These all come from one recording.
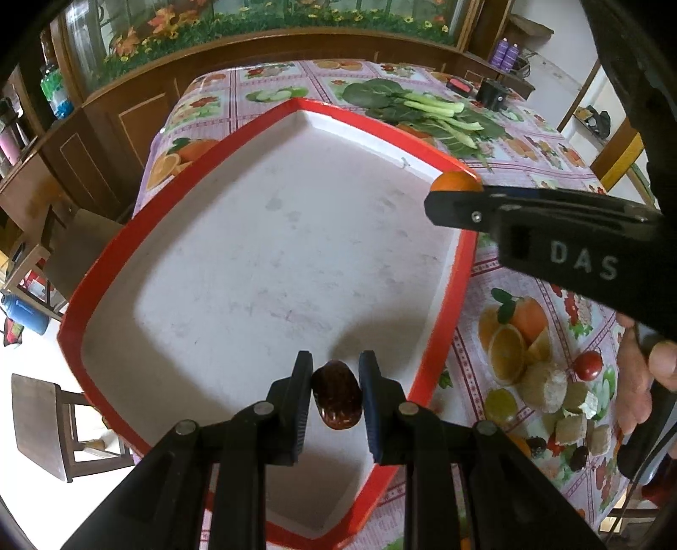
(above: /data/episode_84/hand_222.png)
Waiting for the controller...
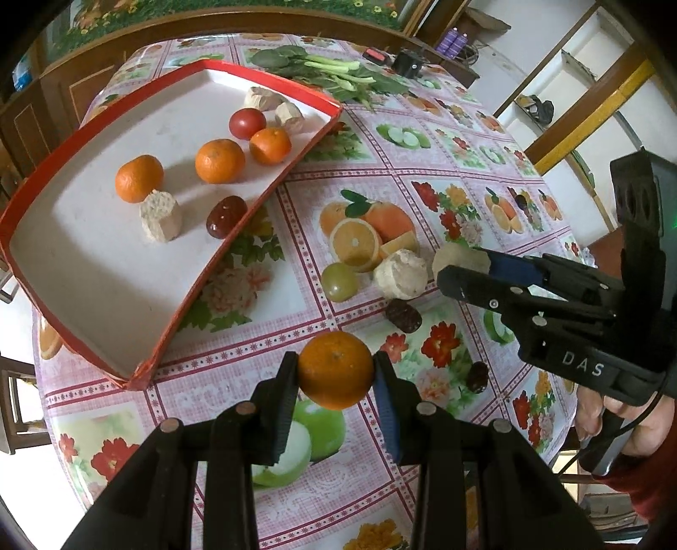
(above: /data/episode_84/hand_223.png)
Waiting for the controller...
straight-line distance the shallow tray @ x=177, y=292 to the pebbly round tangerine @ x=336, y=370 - 4 in
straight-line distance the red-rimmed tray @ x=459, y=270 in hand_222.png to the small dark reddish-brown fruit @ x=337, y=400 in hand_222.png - 4 in
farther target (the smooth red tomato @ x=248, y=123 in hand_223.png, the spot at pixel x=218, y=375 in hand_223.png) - the smooth red tomato @ x=248, y=123 in hand_223.png
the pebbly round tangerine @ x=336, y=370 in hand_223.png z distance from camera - 4 in
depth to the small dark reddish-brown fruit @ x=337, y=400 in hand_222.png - 4 in
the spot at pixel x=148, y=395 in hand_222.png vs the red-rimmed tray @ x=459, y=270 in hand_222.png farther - the red-rimmed tray @ x=459, y=270 in hand_222.png
